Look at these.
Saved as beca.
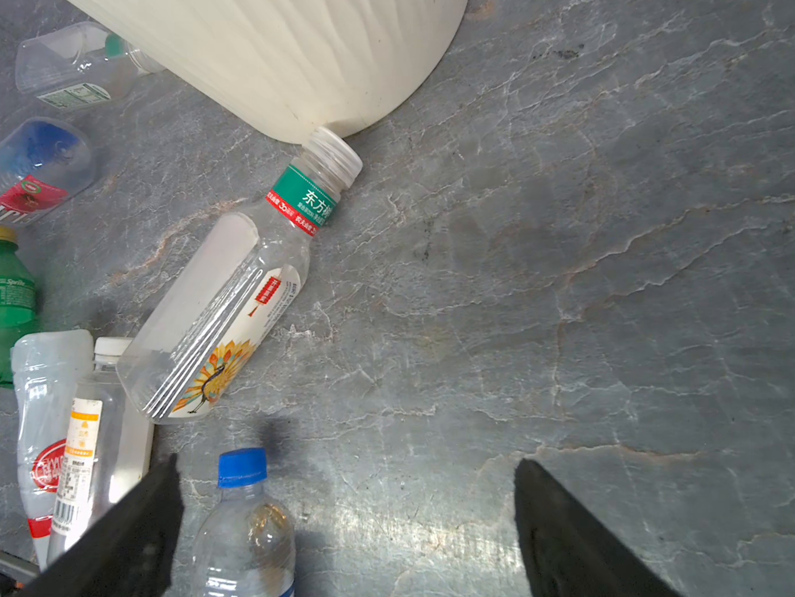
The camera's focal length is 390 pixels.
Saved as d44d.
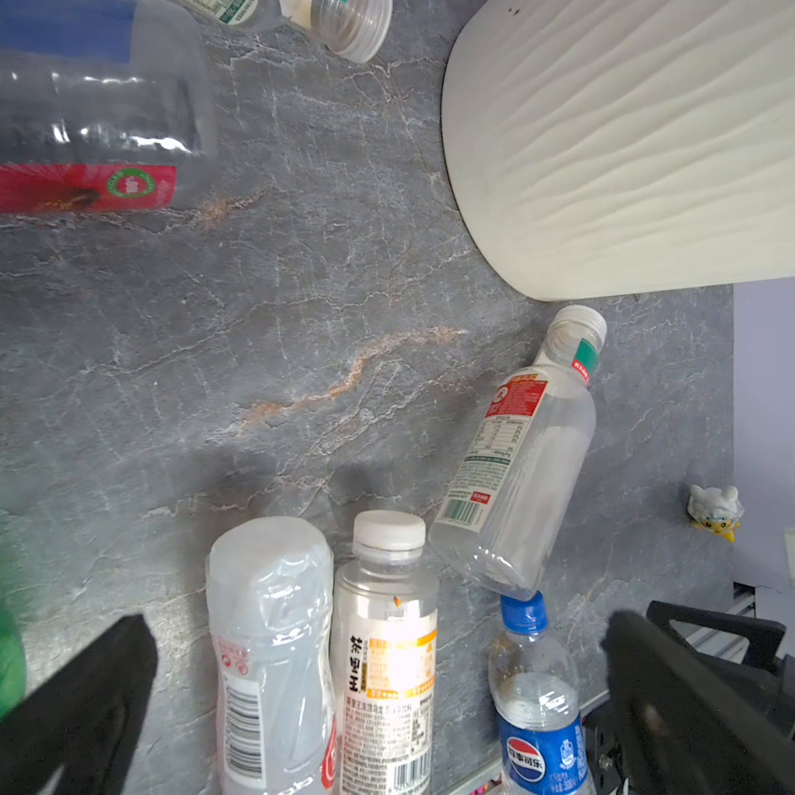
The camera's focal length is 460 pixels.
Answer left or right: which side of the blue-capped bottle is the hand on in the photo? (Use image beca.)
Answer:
Right.
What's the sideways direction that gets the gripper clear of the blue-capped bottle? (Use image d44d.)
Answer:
Left.
